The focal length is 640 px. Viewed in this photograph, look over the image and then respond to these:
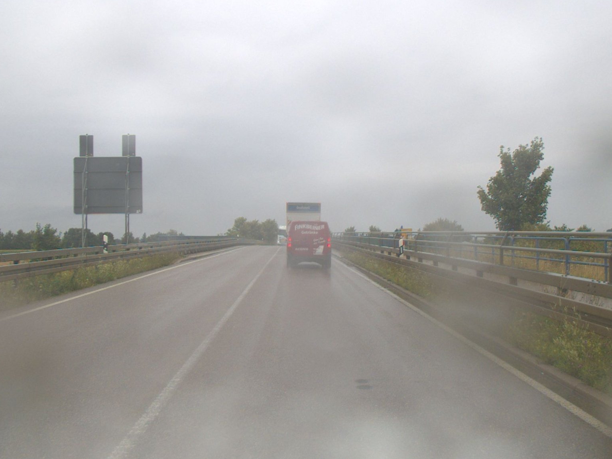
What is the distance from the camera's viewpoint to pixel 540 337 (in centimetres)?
810

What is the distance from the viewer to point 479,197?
34.9 m

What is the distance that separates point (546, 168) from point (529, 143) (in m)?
2.31

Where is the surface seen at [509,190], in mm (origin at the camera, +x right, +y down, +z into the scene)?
(11083, -1995, 34939)

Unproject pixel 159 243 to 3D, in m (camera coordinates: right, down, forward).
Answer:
(-6.67, 0.58, 29.34)

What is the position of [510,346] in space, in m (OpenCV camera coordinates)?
(2.64, 1.44, 8.30)

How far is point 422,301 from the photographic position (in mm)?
13896

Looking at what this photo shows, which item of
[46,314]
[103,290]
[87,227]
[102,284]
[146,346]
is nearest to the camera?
[146,346]

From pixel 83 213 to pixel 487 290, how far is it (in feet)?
70.4

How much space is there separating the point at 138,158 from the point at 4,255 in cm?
1531

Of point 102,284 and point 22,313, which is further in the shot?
point 102,284

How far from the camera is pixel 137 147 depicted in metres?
28.5

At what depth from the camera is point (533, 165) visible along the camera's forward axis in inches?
1339

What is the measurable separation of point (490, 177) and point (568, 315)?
2884 centimetres

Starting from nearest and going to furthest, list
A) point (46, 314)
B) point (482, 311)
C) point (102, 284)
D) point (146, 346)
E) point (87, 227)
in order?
point (146, 346) < point (482, 311) < point (46, 314) < point (102, 284) < point (87, 227)

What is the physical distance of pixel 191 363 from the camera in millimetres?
7356

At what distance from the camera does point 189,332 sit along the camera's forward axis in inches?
376

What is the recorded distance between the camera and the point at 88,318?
1120 cm

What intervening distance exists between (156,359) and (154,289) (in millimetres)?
9231

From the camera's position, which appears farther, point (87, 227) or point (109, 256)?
point (87, 227)

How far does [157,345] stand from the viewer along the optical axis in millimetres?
8450

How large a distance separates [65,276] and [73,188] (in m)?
13.2

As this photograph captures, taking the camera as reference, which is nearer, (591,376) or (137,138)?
(591,376)
